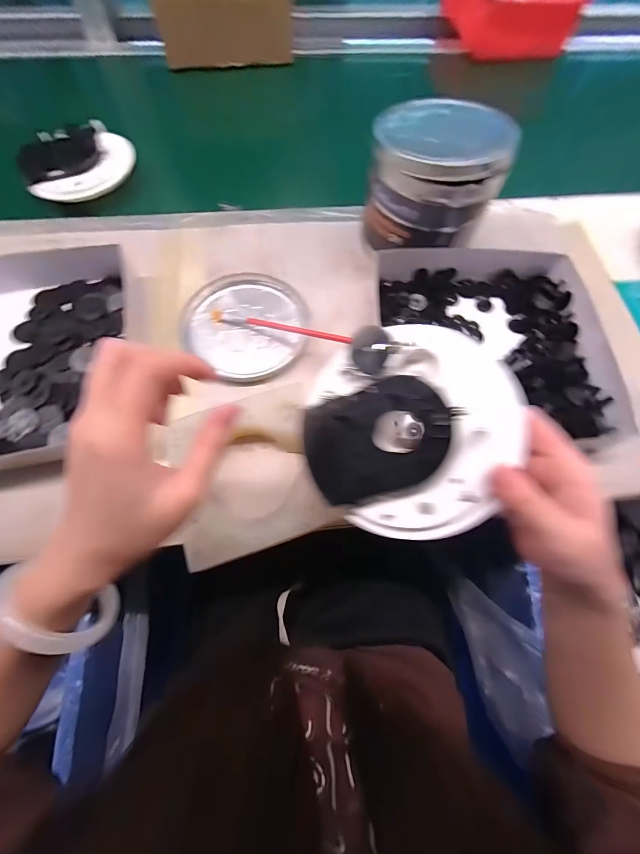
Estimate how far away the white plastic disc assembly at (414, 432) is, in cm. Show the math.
Edges: (301, 432), (526, 432)
Actual size: about 13.0 cm
Apparent size = 526 - 301 = 225 px
Focal length: about 330 px
Distance from the camera = focal length * actual size / apparent size = 330 * 13.0 / 225 = 19.1 cm
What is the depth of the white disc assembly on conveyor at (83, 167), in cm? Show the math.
Edges: (17, 162), (136, 162)
Actual size: about 14.4 cm
Apparent size = 136 - 17 = 119 px
Distance from the camera = focal length * actual size / apparent size = 330 * 14.4 / 119 = 39.9 cm
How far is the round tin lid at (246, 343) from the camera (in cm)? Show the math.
Edges: (180, 324), (309, 324)
Actual size: about 13.5 cm
Apparent size = 309 - 180 = 129 px
Distance from the camera = focal length * actual size / apparent size = 330 * 13.5 / 129 = 34.5 cm
